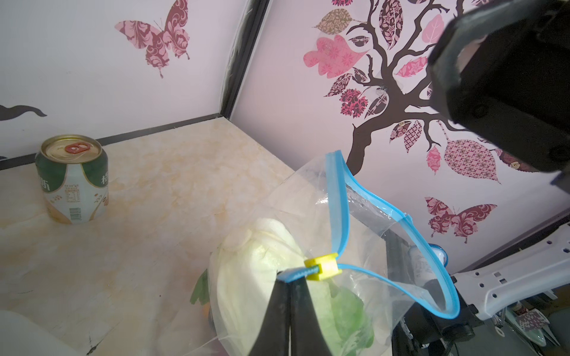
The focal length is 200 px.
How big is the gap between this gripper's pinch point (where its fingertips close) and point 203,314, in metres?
0.276

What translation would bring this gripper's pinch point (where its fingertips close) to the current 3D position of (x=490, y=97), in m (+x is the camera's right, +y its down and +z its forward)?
(0.122, -0.091, 0.025)

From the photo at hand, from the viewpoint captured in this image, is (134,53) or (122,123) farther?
(122,123)

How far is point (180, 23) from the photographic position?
47.6 centimetres

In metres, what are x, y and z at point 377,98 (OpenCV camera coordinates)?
(0.266, -0.197, 0.590)

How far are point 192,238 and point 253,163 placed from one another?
0.294 m

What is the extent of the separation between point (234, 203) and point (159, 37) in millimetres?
393

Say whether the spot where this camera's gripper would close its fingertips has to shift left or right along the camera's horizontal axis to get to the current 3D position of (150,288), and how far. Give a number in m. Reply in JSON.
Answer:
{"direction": "left", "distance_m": 0.196}

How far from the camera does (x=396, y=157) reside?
626 millimetres

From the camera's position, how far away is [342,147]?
0.678m

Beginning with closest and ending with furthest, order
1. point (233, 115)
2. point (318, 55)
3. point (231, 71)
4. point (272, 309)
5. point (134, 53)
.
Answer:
point (272, 309)
point (134, 53)
point (318, 55)
point (231, 71)
point (233, 115)

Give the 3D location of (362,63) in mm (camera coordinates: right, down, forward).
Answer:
(215, -285, 576)

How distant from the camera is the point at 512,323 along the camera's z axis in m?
0.607

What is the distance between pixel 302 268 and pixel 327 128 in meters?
0.622

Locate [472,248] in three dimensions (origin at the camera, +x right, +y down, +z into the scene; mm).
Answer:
(590, 237, 636)

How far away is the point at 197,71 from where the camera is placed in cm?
60.0

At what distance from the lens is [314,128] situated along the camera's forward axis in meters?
0.692

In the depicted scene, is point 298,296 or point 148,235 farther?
point 148,235

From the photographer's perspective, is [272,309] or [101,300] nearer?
[272,309]

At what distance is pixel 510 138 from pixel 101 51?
57.9cm

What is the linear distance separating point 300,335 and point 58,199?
36.1cm

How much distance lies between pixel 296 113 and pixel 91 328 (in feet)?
2.105

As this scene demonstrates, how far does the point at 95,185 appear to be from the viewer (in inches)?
10.77

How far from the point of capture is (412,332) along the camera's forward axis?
404 mm

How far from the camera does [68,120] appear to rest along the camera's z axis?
15.04 inches

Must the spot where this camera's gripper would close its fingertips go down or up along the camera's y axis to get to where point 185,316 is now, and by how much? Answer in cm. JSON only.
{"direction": "down", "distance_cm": 14.4}

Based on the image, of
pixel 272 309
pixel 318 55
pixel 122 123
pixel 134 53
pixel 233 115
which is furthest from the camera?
pixel 233 115
